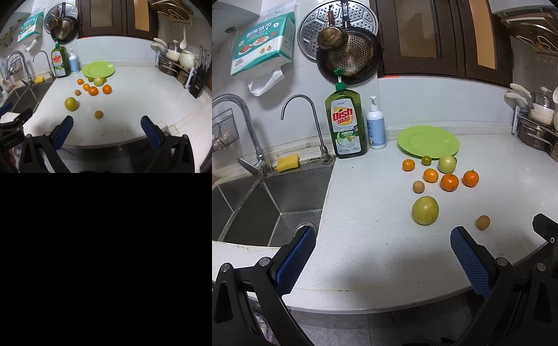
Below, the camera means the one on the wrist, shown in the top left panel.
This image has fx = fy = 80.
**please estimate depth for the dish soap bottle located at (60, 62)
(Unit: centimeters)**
45.7

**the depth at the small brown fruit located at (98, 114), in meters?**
0.251

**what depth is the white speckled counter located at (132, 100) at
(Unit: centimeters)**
32.9

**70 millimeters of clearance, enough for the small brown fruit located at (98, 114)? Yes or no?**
yes

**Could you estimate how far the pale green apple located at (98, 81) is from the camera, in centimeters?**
39.7

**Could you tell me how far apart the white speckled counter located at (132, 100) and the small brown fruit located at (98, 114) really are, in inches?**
6.2

